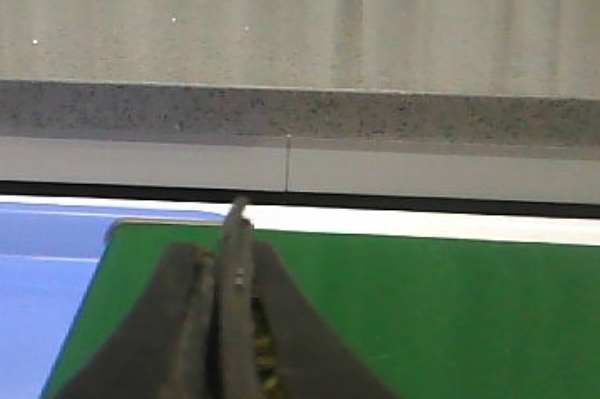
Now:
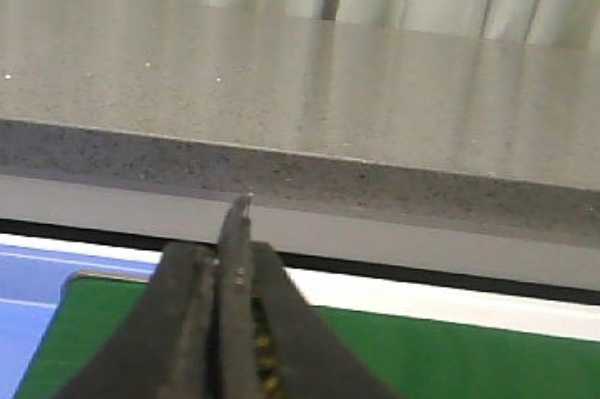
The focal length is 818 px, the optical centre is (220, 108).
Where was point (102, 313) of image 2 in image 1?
[147, 256]
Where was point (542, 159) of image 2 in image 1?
[589, 76]
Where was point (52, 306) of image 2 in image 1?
[95, 260]
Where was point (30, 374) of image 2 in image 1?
[80, 319]
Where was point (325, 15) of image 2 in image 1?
out of view
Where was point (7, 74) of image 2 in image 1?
[34, 39]
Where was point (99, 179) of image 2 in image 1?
[134, 134]
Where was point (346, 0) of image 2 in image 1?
out of view
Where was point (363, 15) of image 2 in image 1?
out of view
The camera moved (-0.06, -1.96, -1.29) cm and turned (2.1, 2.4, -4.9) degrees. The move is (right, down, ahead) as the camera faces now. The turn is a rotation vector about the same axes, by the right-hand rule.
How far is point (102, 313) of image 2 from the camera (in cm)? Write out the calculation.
In image 1: (147, 256)
Lens distortion: small
Corrected for the turn = (147, 256) rotated by (-2.1, -2.4, 4.9) degrees = (98, 280)
Parallax in y = 280 - 313 = -33 px
Pixels from centre = 280 - 108 = 172 px
Depth = (focal length * move down - pixels from centre * move ahead) / parallax = (818 * (-1.96) - 172 * (-1.29)) / (-33) = (-1603.28 - (-221.88)) / (-33) = -1381.4 / (-33) = 41.9 cm
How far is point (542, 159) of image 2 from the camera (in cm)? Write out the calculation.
In image 1: (589, 76)
Lens distortion: small
Corrected for the turn = (589, 76) rotated by (-2.1, -2.4, 4.9) degrees = (549, 136)
Parallax in y = 136 - 159 = -23 px
Pixels from centre = 136 - 108 = 28 px
Depth = (focal length * move down - pixels from centre * move ahead) / parallax = (818 * (-1.96) - 28 * (-1.29)) / (-23) = (-1603.28 - (-36.12)) / (-23) = -1567.16 / (-23) = 68.1 cm
